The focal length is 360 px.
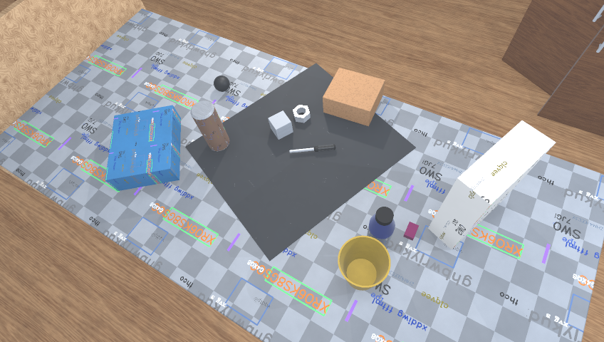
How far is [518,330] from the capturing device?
0.640 meters

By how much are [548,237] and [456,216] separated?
0.241 meters

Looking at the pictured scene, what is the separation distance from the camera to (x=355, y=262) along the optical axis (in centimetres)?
72.2

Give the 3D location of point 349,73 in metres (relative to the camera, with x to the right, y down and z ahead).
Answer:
(0.117, -0.241, 0.897)

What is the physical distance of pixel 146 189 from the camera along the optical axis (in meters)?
0.857

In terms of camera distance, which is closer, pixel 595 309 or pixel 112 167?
pixel 112 167

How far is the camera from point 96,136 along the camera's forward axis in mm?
952

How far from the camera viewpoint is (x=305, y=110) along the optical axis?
35.51 inches

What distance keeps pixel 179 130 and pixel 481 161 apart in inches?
27.42

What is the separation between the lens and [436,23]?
2.139 metres

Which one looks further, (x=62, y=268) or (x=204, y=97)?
(x=62, y=268)

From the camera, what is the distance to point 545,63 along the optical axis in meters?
1.743

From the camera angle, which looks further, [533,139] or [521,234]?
[521,234]

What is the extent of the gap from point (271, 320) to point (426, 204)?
0.396m

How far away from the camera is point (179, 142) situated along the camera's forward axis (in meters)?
0.905

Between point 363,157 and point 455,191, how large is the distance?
286 mm

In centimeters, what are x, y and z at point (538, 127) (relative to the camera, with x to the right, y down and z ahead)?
(112.9, -20.9, 172.9)
